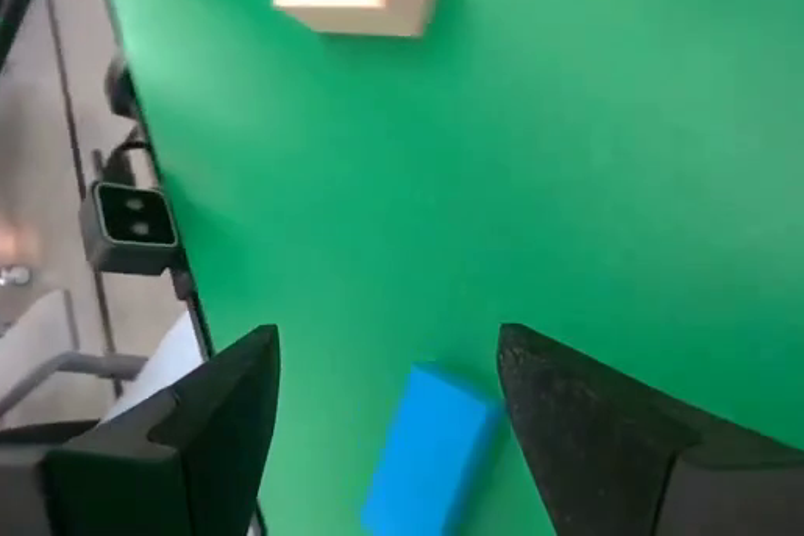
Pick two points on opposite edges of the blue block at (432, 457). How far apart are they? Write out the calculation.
Real size ≈ 3.2 cm
Edges: (386, 443), (480, 473)
Size in pixels = √((480 − 386)² + (473 − 443)²) = 99 px
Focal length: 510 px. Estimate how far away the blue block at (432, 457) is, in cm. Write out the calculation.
Distance from the camera = focal length × real size / size in pixels = 510 × 3.2 / 99 = 16.5 cm
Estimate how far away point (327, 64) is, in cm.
22.9
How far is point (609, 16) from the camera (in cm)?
15.2
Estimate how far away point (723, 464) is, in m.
0.051
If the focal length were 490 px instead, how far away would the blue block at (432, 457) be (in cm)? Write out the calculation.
Distance from the camera = focal length × real size / size in pixels = 490 × 3.2 / 99 = 15.8 cm
